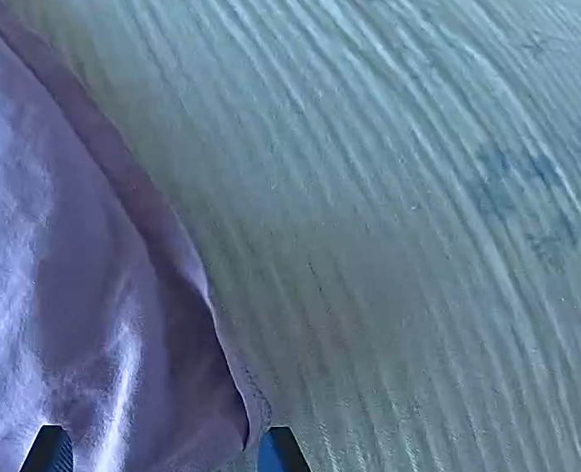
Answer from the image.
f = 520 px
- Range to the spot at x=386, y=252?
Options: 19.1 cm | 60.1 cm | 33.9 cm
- 19.1 cm
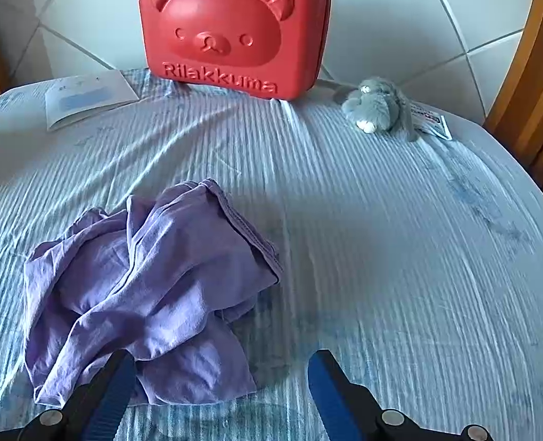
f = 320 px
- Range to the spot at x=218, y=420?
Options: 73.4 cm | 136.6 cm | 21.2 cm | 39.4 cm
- 21.2 cm
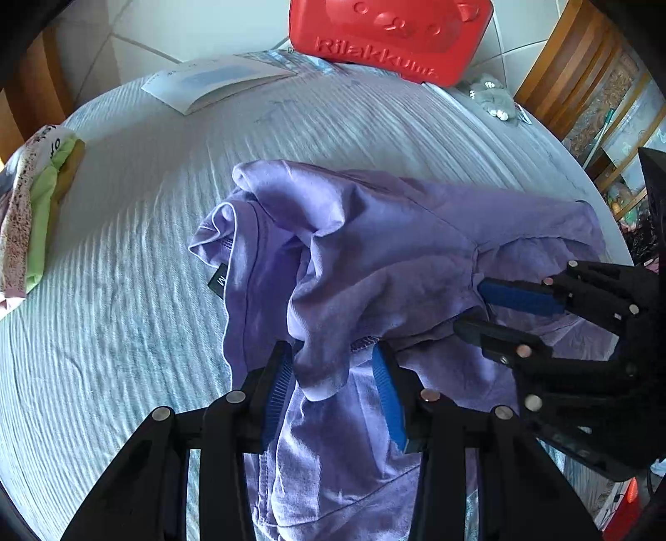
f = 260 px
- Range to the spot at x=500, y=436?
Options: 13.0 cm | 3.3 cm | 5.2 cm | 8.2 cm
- 5.2 cm
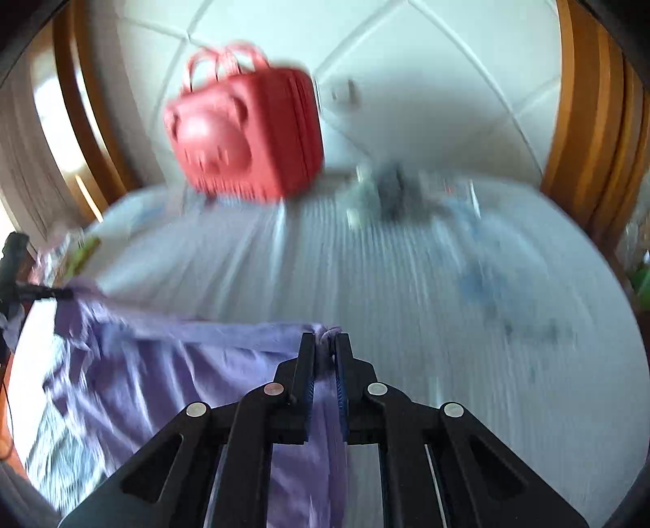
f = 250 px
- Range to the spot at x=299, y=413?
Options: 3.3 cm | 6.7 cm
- 6.7 cm
